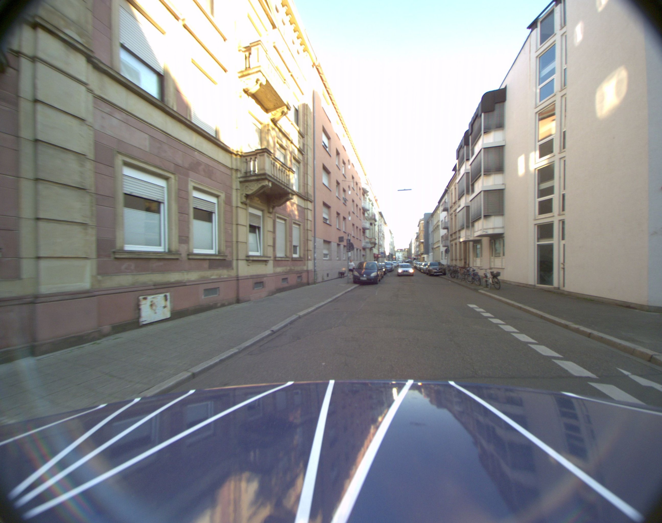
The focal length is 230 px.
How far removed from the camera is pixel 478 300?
1004cm

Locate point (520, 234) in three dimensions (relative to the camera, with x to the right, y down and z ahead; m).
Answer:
(10.75, -1.70, 13.29)

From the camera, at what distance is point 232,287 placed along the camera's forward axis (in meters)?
7.73

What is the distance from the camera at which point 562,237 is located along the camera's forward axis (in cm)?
1080

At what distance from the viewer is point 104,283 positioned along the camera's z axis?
452cm

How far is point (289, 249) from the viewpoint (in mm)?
11862

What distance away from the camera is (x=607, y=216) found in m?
7.62

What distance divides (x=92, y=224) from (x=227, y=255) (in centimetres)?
355

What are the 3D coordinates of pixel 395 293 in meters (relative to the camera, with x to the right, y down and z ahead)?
(3.37, 1.53, 12.33)

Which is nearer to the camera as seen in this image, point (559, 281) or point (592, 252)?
point (592, 252)

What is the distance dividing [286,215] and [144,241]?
6690 millimetres

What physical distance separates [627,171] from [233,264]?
40.9 feet

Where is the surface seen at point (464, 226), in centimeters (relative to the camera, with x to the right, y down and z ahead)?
(1194, -342, 2104)

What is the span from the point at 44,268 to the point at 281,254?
7983mm

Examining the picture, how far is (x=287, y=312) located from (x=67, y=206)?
211 inches

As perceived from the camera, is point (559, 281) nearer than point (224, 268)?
No

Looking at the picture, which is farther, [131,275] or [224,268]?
[224,268]

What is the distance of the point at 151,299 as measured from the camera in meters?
5.25

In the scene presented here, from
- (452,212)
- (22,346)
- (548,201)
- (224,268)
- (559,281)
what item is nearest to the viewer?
(22,346)

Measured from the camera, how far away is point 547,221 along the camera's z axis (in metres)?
11.3

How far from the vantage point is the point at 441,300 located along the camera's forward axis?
9972 mm

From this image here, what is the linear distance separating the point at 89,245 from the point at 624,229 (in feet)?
44.6

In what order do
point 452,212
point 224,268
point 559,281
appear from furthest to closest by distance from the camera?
point 452,212 → point 559,281 → point 224,268
